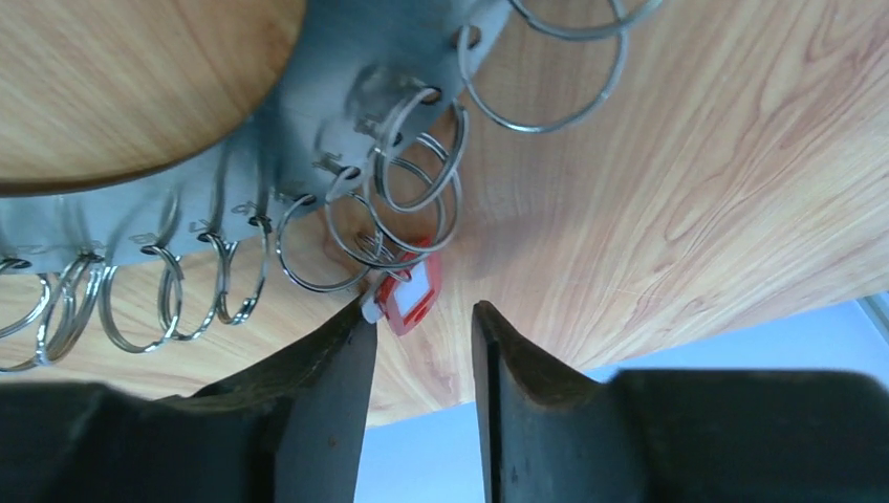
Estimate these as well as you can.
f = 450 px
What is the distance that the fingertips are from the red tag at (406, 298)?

0.7in

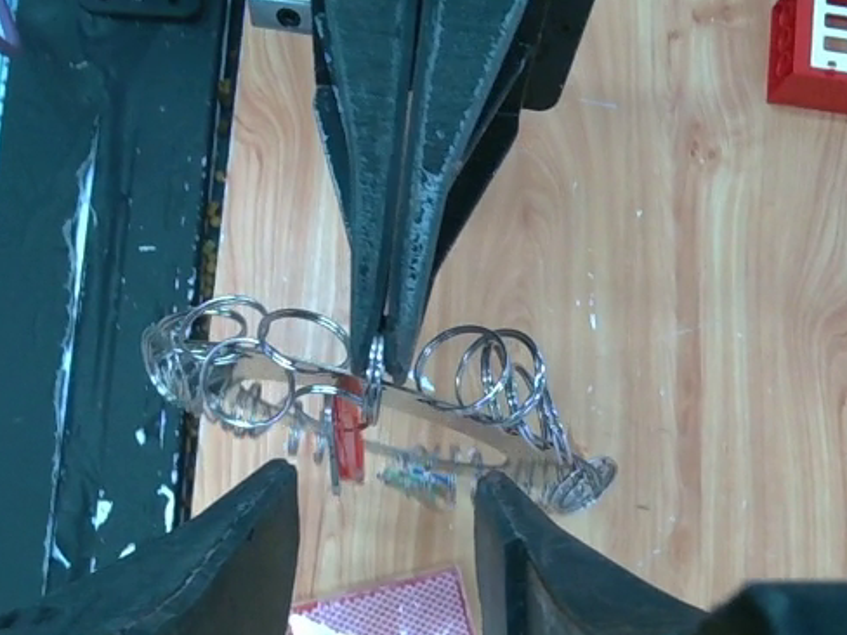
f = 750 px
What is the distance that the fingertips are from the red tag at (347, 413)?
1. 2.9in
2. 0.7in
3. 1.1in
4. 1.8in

2

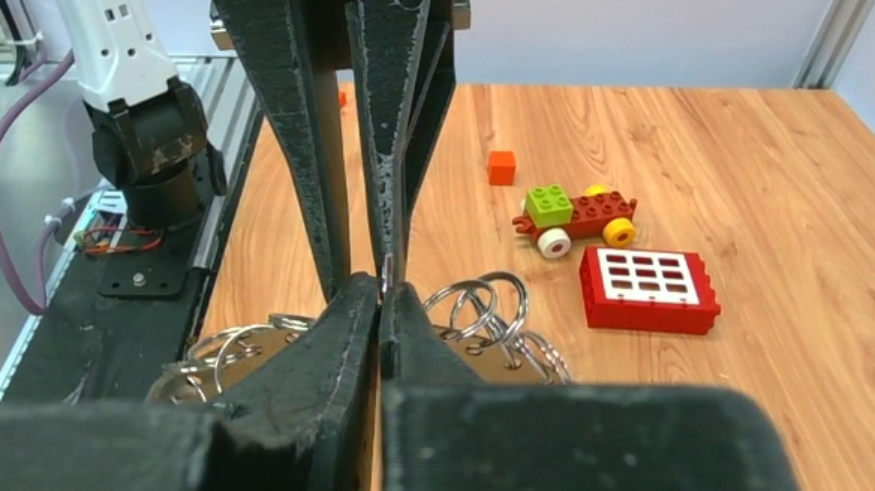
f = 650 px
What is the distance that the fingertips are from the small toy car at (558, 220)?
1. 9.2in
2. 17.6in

2

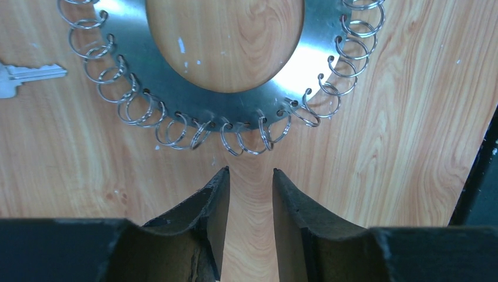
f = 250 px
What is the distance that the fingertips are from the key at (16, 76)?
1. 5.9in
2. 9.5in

1

